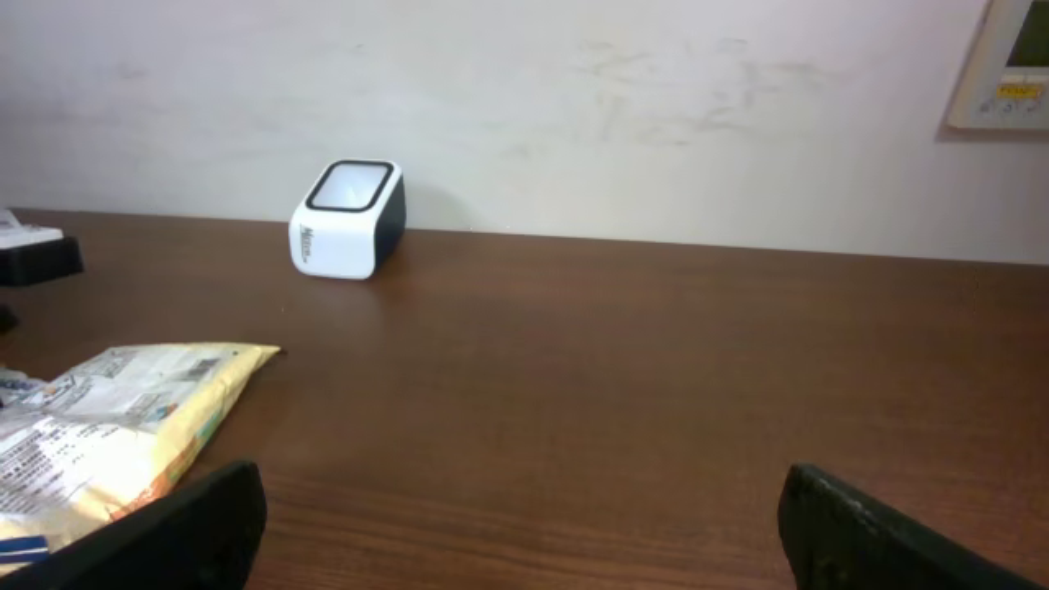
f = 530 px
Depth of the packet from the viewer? Approximately 31.6 centimetres.
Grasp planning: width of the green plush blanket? The camera can't see the green plush blanket from here.
